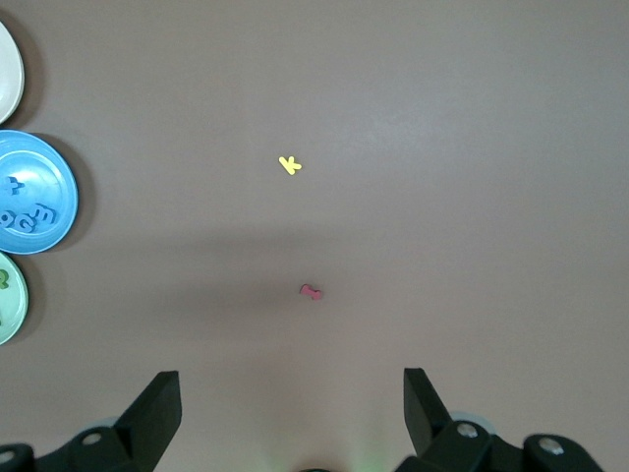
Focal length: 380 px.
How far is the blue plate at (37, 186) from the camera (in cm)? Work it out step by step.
True span ≈ 18.2 cm
Edge pixels: (38, 139), (38, 252)
Span in the image = 252 - 139 = 113 px
Depth = focal length × true span / span in the image = 380 × 18.2 / 113 = 61.2 cm
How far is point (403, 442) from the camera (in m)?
0.68
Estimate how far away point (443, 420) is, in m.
0.11
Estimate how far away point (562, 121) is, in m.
0.58
